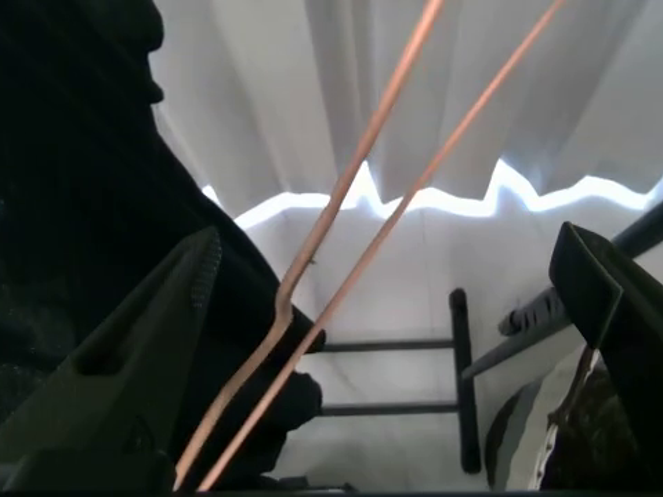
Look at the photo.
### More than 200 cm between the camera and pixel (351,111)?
No.

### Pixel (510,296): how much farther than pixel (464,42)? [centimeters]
Approx. 37.2 cm.

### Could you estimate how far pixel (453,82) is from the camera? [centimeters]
Approx. 80.9 cm.

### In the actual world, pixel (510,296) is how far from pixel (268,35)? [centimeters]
Approx. 80.7 cm.

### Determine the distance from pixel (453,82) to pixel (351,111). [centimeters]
Approx. 21.1 cm.

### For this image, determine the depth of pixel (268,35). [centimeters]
Approx. 74.5 cm.

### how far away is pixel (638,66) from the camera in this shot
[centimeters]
Approx. 74.8 cm.

